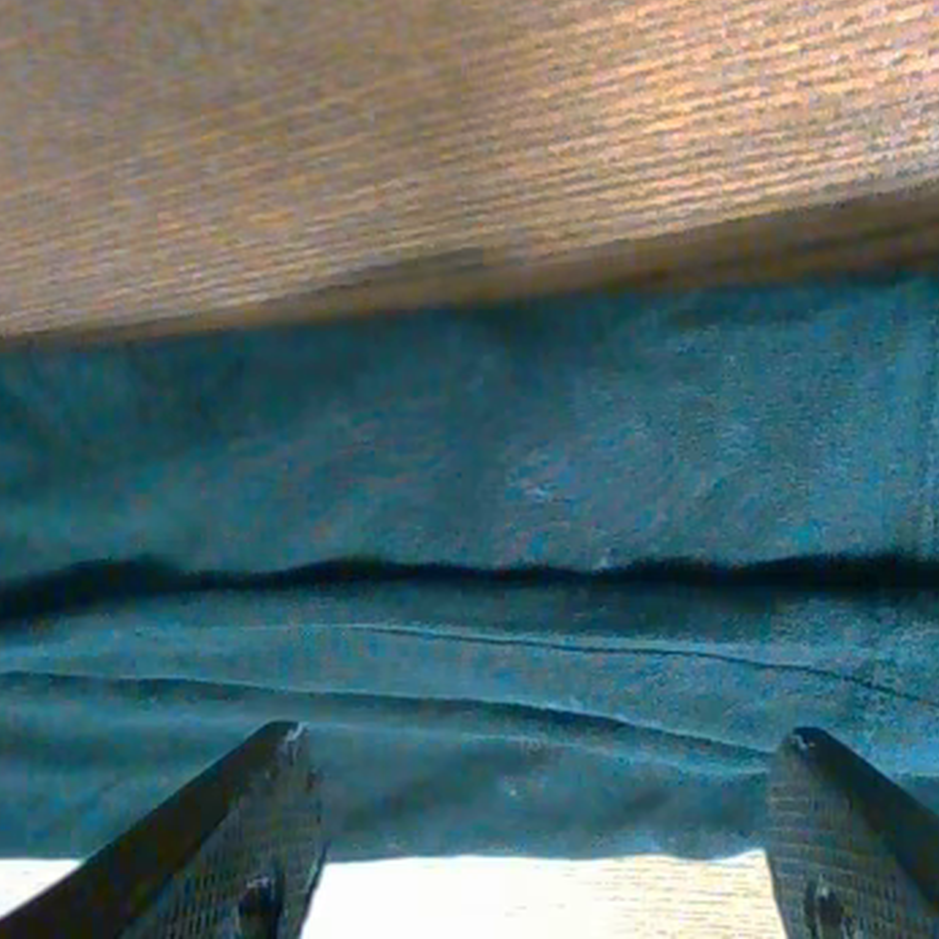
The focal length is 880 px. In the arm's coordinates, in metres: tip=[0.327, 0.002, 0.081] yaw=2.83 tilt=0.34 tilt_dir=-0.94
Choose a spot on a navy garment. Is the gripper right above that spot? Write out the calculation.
Navy garment: at (563, 541)
Going straight down, the gripper lands at: (653, 547)
Offset right in the picture ~ -0.017 m
Offset up in the picture ~ -0.001 m
Picture right, in the arm's axes = (cos(yaw), sin(yaw)) = (cos(2.83), sin(2.83)) = (-0.952, 0.307)
Picture up, in the arm's axes = (-sin(yaw), cos(yaw)) = (-0.307, -0.952)
Move = offset right * picture right + offset up * picture up = -0.017 * (-0.952, 0.307) + (-0.001) * (-0.307, -0.952) = (0.016, -0.004) m
New position = tip + move = (0.327, 0.002) + (0.016, -0.004) = (0.343, -0.002) m
Distance to move = sqrt(0.016**2 + (-0.004)**2) = 0.016 m
Lined up (within 0.02 m)? 0.016 < 0.02, so yes
